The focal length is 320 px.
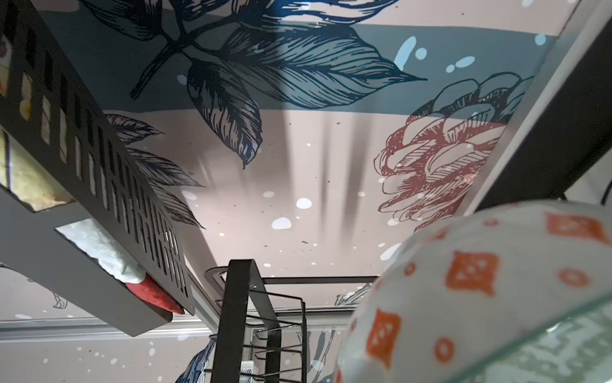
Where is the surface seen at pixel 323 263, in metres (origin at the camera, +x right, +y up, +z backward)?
(0.036, -0.130, -0.590)

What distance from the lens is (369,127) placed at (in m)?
0.347

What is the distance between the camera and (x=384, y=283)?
0.078 meters

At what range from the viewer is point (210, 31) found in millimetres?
285

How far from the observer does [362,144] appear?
14.42 inches

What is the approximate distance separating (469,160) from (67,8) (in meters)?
0.403

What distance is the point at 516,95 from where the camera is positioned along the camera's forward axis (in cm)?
29.6

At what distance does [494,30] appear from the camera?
25.9 cm

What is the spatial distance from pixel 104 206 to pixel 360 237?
0.371 m

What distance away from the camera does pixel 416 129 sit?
0.343 meters

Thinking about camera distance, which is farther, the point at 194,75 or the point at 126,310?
the point at 194,75

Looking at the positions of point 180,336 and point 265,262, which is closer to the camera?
point 265,262

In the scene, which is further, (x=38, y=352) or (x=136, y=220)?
(x=38, y=352)

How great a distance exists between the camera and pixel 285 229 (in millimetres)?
507

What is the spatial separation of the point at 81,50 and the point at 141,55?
0.159 ft

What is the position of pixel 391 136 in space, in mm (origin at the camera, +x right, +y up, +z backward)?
(98, 57, -353)

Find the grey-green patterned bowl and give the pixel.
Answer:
(549, 330)

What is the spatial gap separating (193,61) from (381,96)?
0.177 m
